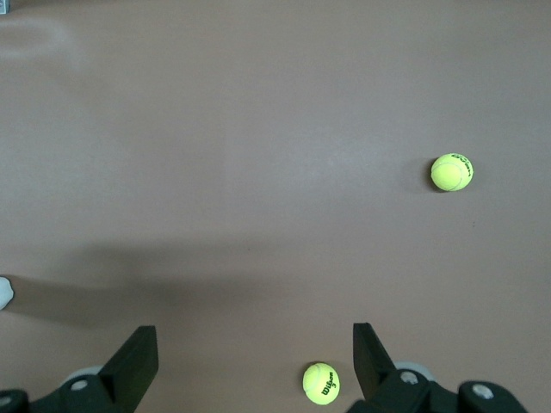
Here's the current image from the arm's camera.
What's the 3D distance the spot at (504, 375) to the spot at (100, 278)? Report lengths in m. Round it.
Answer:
About 0.81 m.
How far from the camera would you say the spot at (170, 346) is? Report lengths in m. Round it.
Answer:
About 0.66 m.
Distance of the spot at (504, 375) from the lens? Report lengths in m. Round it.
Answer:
About 0.64 m.
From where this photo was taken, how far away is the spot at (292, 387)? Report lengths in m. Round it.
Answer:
About 0.65 m.
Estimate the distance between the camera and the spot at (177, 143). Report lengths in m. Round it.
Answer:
About 0.63 m.
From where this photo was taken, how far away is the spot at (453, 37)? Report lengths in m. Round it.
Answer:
About 0.61 m.
